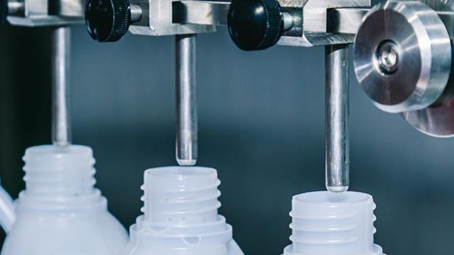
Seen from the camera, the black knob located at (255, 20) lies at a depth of 76.0 cm.
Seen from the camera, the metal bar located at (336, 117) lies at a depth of 79.7 cm.
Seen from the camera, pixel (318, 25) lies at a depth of 77.8 cm.
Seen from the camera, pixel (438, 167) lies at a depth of 86.3 cm.
